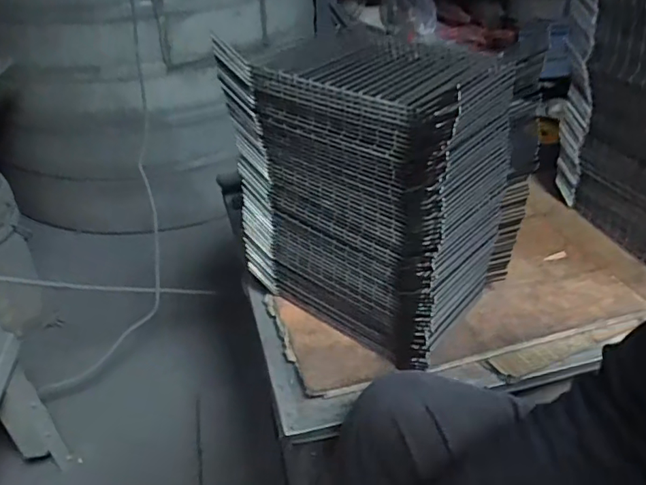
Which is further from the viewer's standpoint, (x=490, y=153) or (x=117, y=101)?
(x=117, y=101)

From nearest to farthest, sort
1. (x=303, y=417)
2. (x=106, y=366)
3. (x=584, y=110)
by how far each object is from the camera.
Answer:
(x=303, y=417) → (x=584, y=110) → (x=106, y=366)

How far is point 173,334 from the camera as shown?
1.234 meters

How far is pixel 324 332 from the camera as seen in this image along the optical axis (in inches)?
28.24

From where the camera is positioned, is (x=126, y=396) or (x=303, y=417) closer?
(x=303, y=417)

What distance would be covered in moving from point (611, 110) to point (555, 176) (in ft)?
0.597

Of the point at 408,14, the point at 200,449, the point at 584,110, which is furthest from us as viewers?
the point at 408,14

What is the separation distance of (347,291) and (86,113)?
3.720 feet

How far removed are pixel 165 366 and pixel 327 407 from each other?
65.9 cm

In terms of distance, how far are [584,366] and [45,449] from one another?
94.2 centimetres

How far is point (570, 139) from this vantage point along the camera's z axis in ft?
3.114

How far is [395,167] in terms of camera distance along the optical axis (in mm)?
534

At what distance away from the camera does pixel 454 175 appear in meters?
0.565

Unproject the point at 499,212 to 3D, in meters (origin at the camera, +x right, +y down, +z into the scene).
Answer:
(0.223, -0.037, 0.688)

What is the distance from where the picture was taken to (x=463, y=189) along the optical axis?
59.5 cm

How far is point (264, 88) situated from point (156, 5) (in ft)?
2.917

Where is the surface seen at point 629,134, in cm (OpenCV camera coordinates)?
(46.7, -16.4, 83.0)

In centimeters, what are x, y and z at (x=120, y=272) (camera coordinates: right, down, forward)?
(-65.1, 9.7, 175.4)

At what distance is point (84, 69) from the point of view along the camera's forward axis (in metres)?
1.355

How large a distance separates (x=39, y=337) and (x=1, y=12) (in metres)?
0.778

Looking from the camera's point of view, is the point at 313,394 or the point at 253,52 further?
the point at 253,52

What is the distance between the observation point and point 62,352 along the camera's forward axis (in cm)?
139.8

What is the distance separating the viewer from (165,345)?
4.025 feet
